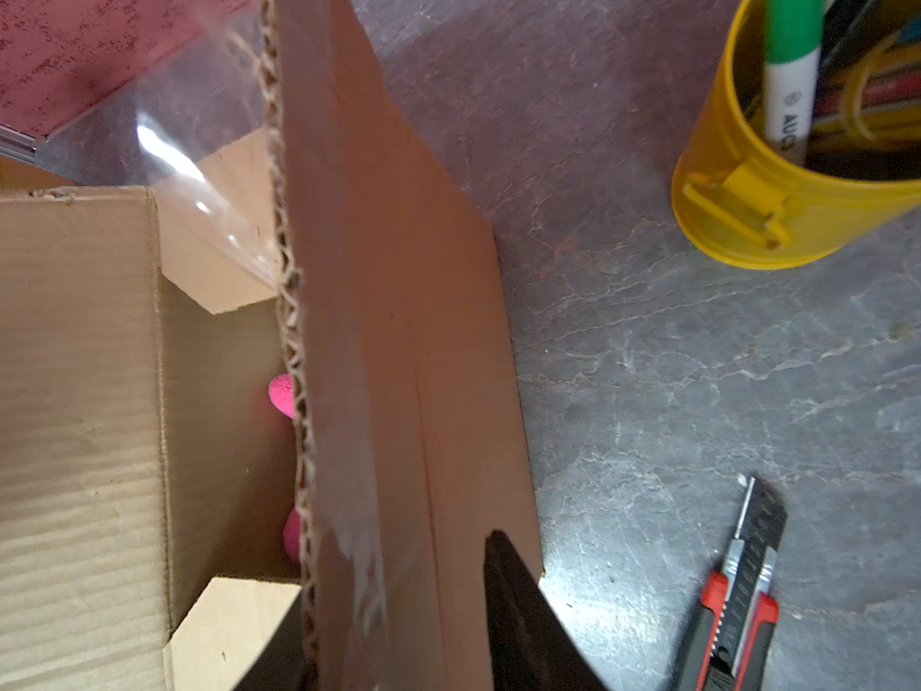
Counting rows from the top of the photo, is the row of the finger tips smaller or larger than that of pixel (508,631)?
Smaller.
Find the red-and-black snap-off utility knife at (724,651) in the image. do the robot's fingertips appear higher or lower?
Higher.
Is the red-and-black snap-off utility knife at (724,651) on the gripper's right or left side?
Right.
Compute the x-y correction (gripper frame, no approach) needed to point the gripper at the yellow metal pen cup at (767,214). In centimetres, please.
13.2cm right and 6.0cm up.
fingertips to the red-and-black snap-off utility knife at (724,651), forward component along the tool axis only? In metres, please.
0.048m.
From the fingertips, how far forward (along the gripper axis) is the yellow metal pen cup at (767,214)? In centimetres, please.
8.3cm.
